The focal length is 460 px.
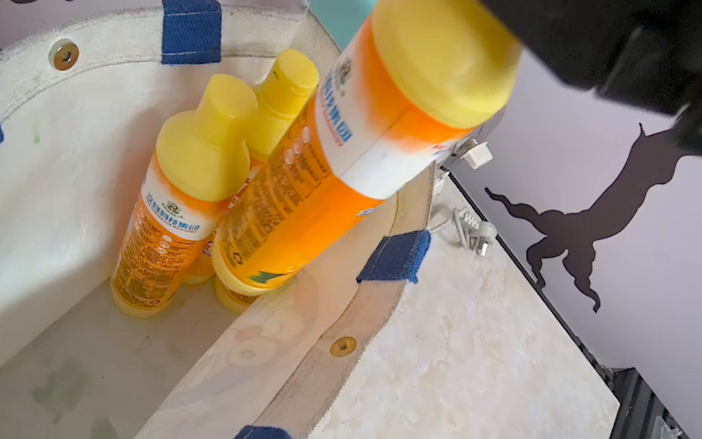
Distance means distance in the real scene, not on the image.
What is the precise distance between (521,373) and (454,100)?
0.57 meters

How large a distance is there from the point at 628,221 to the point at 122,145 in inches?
27.66

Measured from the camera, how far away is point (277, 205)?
226 millimetres

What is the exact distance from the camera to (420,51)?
0.14 m

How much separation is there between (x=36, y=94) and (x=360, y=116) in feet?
0.54

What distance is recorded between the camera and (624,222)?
72.3cm

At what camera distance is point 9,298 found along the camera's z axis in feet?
0.92

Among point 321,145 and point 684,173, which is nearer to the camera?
point 321,145

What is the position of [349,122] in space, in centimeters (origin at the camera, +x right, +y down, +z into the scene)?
(-0.1, -3.3, 17.1)

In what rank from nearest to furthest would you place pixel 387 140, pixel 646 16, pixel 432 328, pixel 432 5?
pixel 646 16 → pixel 432 5 → pixel 387 140 → pixel 432 328

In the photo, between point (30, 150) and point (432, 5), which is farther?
point (30, 150)

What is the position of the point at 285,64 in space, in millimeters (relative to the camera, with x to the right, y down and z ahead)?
(-40, -85, 273)

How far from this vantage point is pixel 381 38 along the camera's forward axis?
0.488 feet

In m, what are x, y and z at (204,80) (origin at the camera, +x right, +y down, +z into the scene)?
(-0.096, -0.084, 0.294)

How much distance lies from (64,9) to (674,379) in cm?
95.9

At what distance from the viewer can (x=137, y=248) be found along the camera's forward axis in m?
0.32

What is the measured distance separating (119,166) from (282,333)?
0.516 ft

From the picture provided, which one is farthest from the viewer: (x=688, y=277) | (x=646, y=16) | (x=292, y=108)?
(x=688, y=277)

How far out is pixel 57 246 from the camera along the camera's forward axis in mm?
305

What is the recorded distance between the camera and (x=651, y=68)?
114mm

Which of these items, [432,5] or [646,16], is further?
[432,5]

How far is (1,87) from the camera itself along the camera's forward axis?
0.614 feet

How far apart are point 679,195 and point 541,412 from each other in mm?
336
